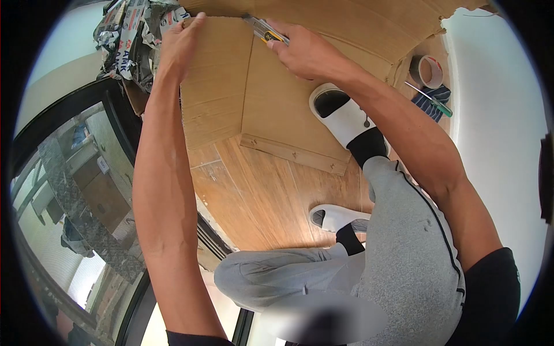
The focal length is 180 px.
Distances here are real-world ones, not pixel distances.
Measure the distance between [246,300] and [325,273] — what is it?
0.650 ft

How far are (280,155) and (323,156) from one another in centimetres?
11.6

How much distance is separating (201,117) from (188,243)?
28.0 centimetres

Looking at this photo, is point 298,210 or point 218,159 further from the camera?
point 298,210

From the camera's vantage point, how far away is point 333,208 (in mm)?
550

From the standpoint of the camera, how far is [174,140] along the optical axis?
18.6 centimetres

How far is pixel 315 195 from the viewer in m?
0.57

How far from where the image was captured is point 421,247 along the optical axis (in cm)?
10.7

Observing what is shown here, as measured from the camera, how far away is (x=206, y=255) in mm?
1300

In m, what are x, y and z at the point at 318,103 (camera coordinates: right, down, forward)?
(0.081, -0.167, 0.366)

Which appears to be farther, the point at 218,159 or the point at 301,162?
the point at 218,159

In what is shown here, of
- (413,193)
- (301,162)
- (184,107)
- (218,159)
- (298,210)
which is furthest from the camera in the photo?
(298,210)

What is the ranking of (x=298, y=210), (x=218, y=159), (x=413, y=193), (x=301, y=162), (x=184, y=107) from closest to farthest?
(x=413, y=193), (x=184, y=107), (x=301, y=162), (x=218, y=159), (x=298, y=210)

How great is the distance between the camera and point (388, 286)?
101 mm

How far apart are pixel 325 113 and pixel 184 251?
36.5 centimetres

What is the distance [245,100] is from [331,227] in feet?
1.60

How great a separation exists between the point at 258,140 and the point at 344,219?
1.198ft

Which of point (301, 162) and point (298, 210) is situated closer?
point (301, 162)

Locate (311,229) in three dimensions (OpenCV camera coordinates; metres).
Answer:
(0.116, 0.204, 0.683)

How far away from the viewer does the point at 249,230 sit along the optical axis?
0.75 m

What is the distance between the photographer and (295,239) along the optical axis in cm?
73.4

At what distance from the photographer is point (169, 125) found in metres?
0.18

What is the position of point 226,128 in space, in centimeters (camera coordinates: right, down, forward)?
(-14.0, -12.5, 41.7)
